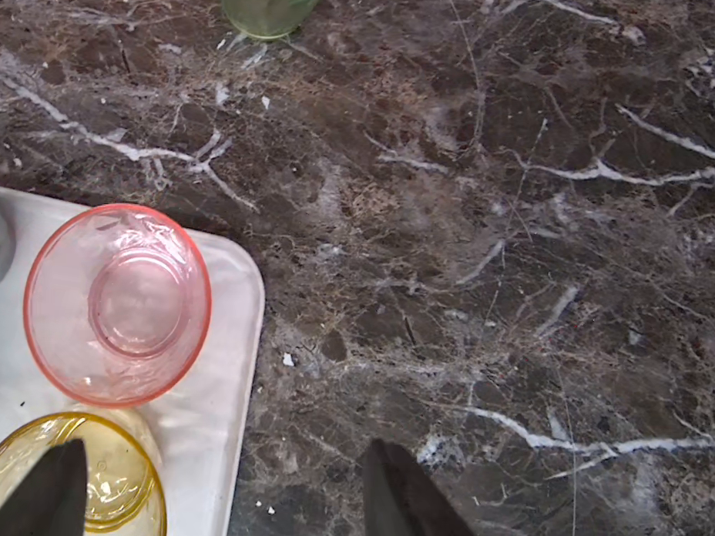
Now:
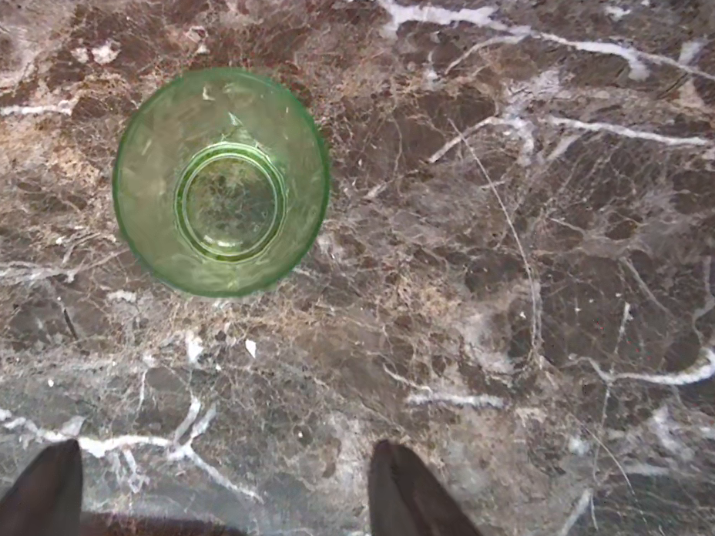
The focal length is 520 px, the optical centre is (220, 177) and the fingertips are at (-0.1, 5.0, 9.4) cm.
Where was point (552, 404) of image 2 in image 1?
[483, 178]
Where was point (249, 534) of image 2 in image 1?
[244, 234]
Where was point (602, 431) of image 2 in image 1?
[517, 202]
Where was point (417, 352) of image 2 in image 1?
[390, 126]
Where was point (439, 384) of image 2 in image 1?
[403, 151]
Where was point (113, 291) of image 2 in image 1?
[164, 43]
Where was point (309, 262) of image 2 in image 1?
[318, 49]
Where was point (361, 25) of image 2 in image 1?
out of view
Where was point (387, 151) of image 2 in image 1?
out of view
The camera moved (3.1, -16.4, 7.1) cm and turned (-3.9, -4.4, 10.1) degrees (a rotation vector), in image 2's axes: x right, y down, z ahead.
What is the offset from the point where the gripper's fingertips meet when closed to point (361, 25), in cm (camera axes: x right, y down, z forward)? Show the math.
Match in image 1: out of view, so can't triangulate
Depth by eye ≈ 29.8 cm
Right of the camera ≈ 8.1 cm
Down from the camera ≈ -8.1 cm
From the fingertips = (right, down, depth) - fingertips = (8.1, -8.1, 29.8) - (-0.1, 5.0, 9.4) = (8.2, -13.1, 20.4) cm
If I closed now, would that point be between the fingertips? no
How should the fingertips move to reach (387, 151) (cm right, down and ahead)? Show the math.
Match in image 1: out of view, so can't triangulate
Depth by eye ≈ 28.7 cm
Right of the camera = (x - centre x) * depth / focal length = (387 - 220) * 28.7 / 520 = 9.2 cm
Down from the camera = (y - centre y) * depth / focal length = (151 - 177) * 28.7 / 520 = -1.4 cm
From the fingertips = (right, down, depth) - fingertips = (9.2, -1.4, 28.7) - (-0.1, 5.0, 9.4) = (9.3, -6.4, 19.3) cm
If I closed now, would that point be between the fingertips? no
